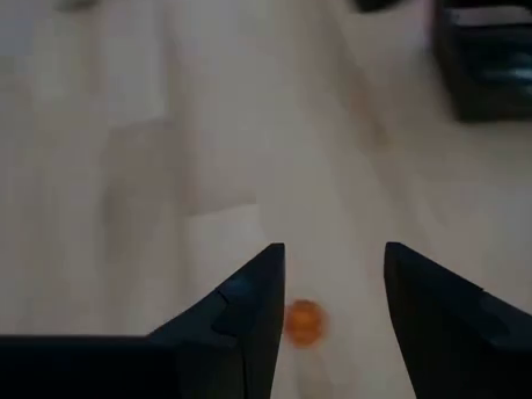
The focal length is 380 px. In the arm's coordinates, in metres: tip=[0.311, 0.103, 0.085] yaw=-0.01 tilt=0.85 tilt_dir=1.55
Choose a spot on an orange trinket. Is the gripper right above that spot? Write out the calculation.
Orange trinket: pixel (304, 321)
Where the gripper would land: (316, 317)
Error right in the picture: about -0.007 m
Error up in the picture: about -0.002 m
Picture right, in the arm's axes = (cos(yaw), sin(yaw)) = (cos(-0.01), sin(-0.01)) = (1.000, -0.010)
Picture up, in the arm's axes = (-sin(yaw), cos(yaw)) = (0.010, 1.000)
Move = error right * picture right + error up * picture up = -0.007 * (1.000, -0.010) + (-0.002) * (0.010, 1.000) = (-0.007, -0.002) m
Target = tip + move = (0.311, 0.103) + (-0.007, -0.002) = (0.304, 0.101) m
Length of the move = sqrt((-0.007)^2 + (-0.002)^2) = 0.007 m
Lined up (within 0.02 m)? 0.007 < 0.02, so yes
